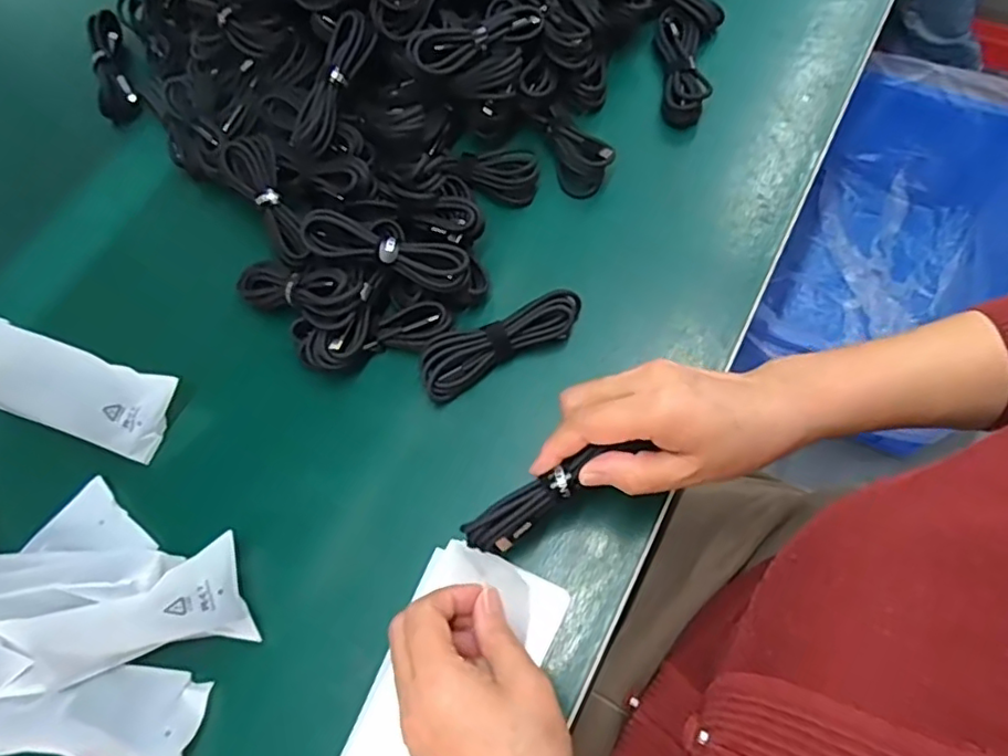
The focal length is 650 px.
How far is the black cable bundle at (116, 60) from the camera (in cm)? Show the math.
Opposite edges: (97, 11), (126, 124)
Real span ≈ 10.2 cm
Span in the image = √((126 − 97)² + (124 − 11)²) = 117 px
Distance from the camera = focal length × real span ÷ span in the image = 650 × 10.2 ÷ 117 = 56.7 cm
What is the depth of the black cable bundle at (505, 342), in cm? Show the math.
Opposite edges: (422, 382), (580, 299)
Real span ≈ 11.8 cm
Span in the image = √((580 − 422)² + (382 − 299)²) = 178 px
Distance from the camera = focal length × real span ÷ span in the image = 650 × 11.8 ÷ 178 = 43.1 cm
